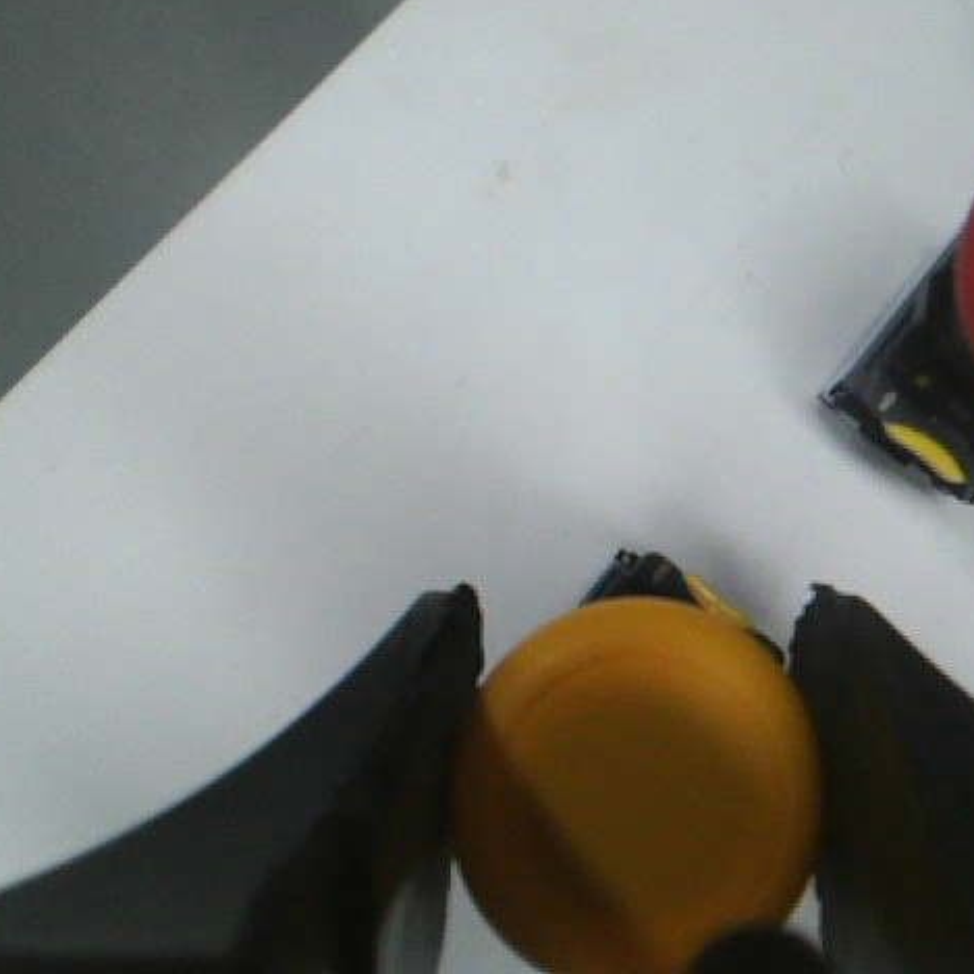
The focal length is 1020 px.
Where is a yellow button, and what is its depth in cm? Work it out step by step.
Position in the image: (640, 802)
Opposite edges: (455, 786), (819, 786)
Span in the image = 819 - 455 = 364 px
Physical span: about 3.7 cm
Distance = focal length * physical span / span in the image = 1020 * 3.7 / 364 = 10.4 cm
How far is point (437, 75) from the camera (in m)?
0.187
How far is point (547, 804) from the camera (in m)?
0.101
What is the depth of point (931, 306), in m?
0.133
